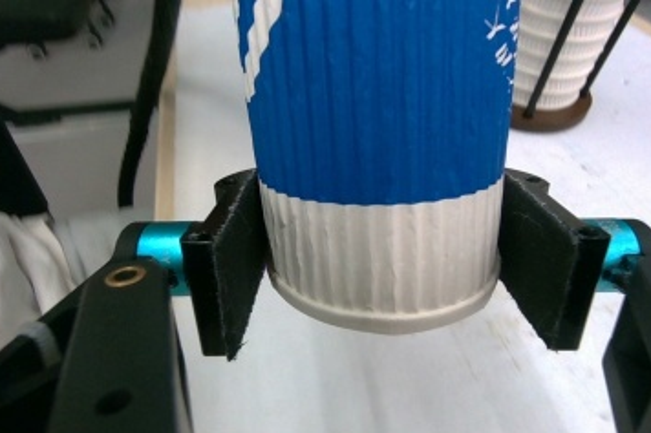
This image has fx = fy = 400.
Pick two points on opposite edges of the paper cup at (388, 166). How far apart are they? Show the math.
Actual size ≈ 5.4 cm
Endpoints: (256, 166), (503, 166)
Apparent size = 503 - 256 = 247 px
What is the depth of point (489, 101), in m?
0.08
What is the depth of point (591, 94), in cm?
36.2
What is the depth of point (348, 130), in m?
0.07
